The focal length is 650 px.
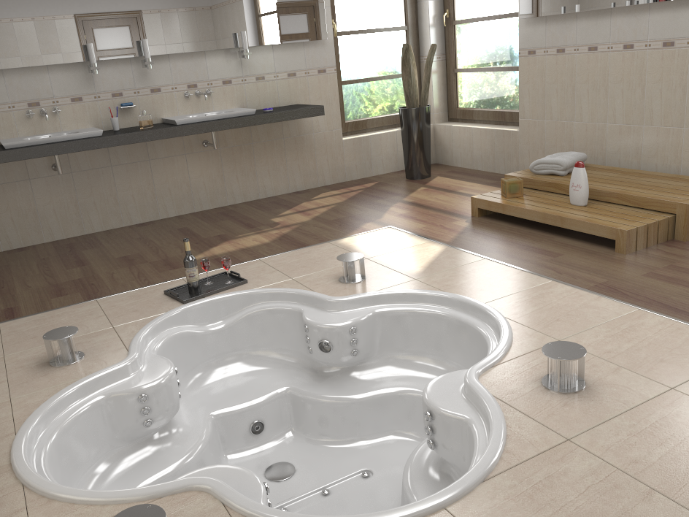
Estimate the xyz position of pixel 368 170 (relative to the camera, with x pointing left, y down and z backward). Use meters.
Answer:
(-0.24, -0.86, -6.35)

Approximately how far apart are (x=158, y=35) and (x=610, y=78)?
3.41 meters

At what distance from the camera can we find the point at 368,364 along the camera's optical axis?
10.9ft

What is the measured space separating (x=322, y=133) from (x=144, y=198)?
174 centimetres

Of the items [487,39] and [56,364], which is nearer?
[56,364]

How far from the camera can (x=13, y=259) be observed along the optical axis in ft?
15.2

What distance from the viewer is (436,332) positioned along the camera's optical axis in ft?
10.5

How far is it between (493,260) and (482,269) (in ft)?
0.52

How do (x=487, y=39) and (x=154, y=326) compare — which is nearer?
(x=154, y=326)

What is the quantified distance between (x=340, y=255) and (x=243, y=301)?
58 cm

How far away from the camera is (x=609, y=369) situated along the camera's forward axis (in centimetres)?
239

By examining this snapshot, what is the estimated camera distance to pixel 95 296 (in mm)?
3709

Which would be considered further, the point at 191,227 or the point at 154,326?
the point at 191,227

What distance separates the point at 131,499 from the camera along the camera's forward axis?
6.22 ft

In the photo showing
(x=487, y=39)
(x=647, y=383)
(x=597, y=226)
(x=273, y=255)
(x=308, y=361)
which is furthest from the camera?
(x=487, y=39)

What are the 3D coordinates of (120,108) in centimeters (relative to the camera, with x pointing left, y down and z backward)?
(174, -116, -502)

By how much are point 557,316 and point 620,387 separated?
25.1 inches

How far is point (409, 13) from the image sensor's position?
6.37 meters

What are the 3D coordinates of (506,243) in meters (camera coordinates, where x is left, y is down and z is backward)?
(-0.99, -0.09, -3.94)

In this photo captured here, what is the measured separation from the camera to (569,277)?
3.31m

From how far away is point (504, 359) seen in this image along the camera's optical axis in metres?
2.53

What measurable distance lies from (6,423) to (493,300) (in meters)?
2.14

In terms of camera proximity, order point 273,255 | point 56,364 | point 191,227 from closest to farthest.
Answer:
point 56,364, point 273,255, point 191,227
